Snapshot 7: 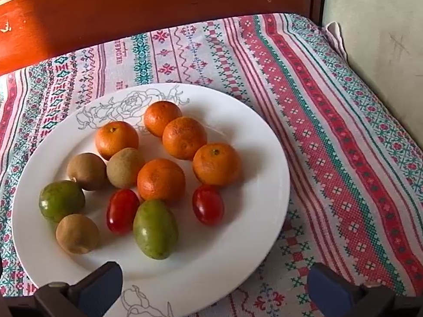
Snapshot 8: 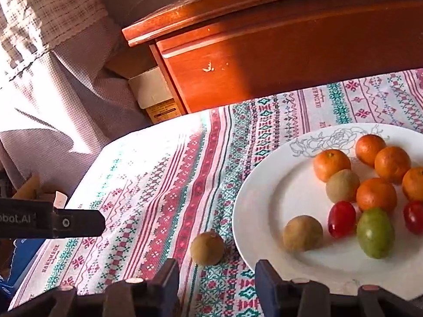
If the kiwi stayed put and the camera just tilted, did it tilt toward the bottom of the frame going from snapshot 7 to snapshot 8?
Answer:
No
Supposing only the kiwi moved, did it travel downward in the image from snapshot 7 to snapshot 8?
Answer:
Yes
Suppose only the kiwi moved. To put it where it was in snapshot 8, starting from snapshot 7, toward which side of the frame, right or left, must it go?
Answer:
Right
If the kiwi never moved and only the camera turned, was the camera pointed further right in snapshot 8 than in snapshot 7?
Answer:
No
